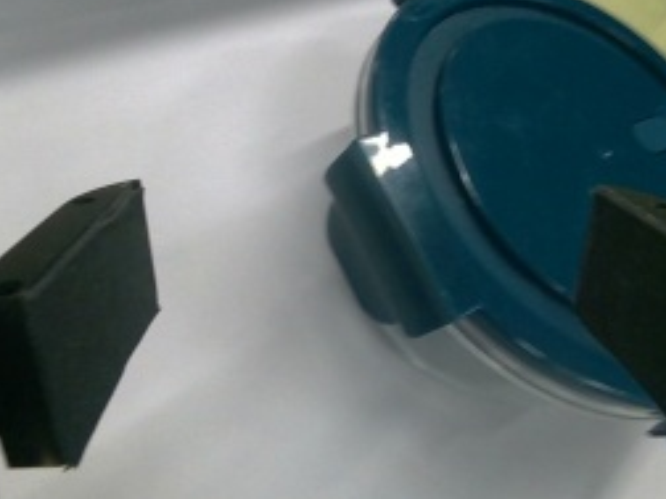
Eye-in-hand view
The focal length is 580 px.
Which of the spot at pixel column 424, row 455 and the spot at pixel column 498, row 146 is the camera farther from? Tell me briefly.
It's the spot at pixel column 424, row 455.

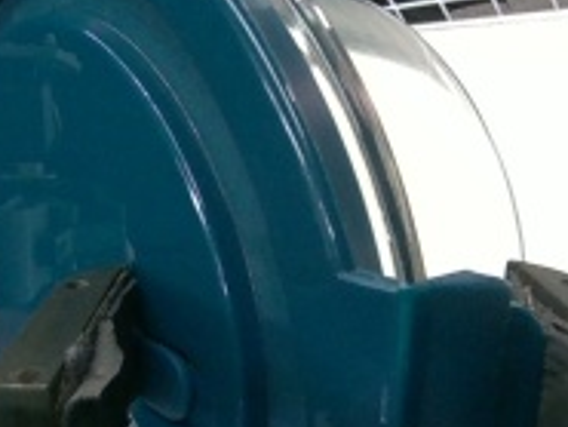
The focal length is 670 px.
Which of the spot at pixel column 412, row 373 and the spot at pixel column 164, row 72 is the camera farther from? Tell me briefly.
It's the spot at pixel column 164, row 72.

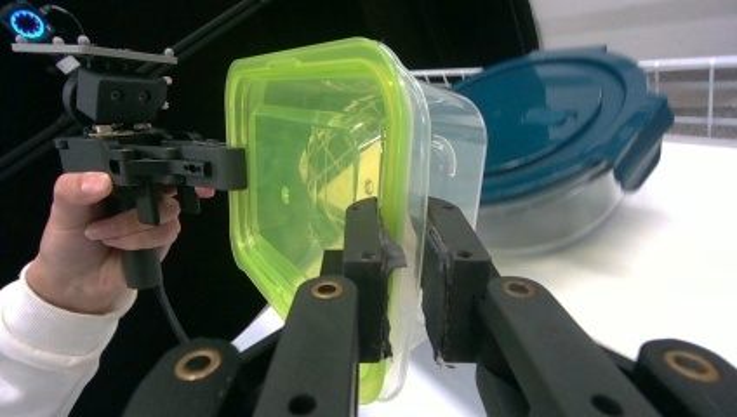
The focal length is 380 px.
Which of the spot at pixel column 312, row 299 and the spot at pixel column 723, row 282 is the camera farther from? Tell me briefly.
It's the spot at pixel column 723, row 282.

